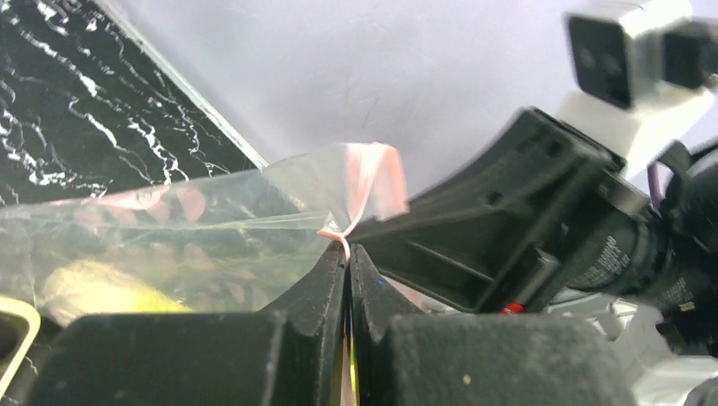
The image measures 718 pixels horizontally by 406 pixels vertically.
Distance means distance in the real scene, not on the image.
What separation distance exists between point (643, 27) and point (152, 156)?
52.3 cm

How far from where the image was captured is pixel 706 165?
0.181m

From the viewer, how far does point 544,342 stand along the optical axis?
0.032 metres

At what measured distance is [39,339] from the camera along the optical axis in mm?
334

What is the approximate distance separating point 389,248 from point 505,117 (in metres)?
0.390

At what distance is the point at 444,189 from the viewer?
186mm

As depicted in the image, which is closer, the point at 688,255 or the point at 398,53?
the point at 688,255

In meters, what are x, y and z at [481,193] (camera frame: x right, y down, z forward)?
(0.061, -0.006, 0.173)

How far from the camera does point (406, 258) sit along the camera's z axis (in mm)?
189

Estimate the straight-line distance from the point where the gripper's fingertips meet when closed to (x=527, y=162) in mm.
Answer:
91

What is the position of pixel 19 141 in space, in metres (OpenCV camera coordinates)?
(-0.362, -0.071, 0.393)

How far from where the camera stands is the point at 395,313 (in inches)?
3.06

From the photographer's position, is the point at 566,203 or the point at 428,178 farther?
the point at 428,178

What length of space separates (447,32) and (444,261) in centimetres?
37.2

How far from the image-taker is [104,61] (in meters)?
0.498

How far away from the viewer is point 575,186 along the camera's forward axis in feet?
0.508

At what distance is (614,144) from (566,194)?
0.031 m

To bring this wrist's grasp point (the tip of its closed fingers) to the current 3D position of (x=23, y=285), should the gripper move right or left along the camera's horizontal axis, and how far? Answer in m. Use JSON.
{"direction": "left", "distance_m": 0.305}

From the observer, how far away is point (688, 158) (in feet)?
0.613

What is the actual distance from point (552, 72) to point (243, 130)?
0.481 metres

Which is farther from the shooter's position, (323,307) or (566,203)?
(566,203)

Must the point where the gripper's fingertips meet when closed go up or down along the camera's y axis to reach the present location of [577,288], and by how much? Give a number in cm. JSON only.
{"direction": "down", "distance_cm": 2.6}

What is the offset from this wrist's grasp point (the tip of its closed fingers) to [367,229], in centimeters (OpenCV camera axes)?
(1.0, -0.6, 3.7)

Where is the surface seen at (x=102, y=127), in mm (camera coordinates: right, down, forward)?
(-318, -101, 462)

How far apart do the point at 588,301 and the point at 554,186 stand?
22.17 inches

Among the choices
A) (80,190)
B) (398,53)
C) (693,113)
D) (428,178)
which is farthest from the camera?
(428,178)

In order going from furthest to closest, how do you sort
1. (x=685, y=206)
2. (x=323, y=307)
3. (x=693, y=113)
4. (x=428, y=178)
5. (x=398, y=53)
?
(x=428, y=178) > (x=398, y=53) > (x=685, y=206) > (x=693, y=113) > (x=323, y=307)
